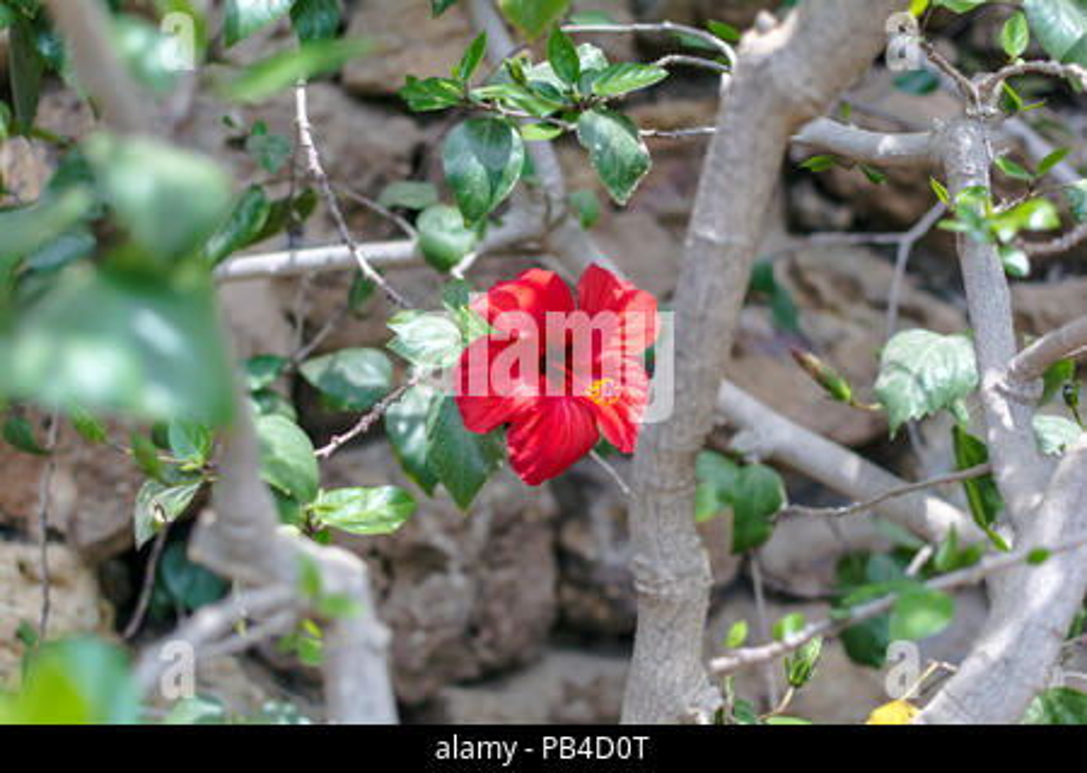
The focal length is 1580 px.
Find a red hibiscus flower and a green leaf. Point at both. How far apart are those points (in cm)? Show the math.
Red hibiscus flower: pixel (559, 368), depth ≈ 83.3 cm
Green leaf: pixel (293, 68), depth ≈ 56.3 cm
Gap in the image plane ≈ 14.2 cm
Depth gap = 83.3 − 56.3 = 27.0 cm
Total distance = √(gap in the image plane² + depth gap²) = √(14.2² + 27.0²) = 30.5 cm
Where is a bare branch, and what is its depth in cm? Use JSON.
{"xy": [868, 143], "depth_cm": 85.7}
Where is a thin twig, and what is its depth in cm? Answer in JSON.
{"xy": [44, 522], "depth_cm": 96.1}
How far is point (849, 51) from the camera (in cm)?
62.5
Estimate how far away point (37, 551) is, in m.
1.076
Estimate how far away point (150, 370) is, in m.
0.510
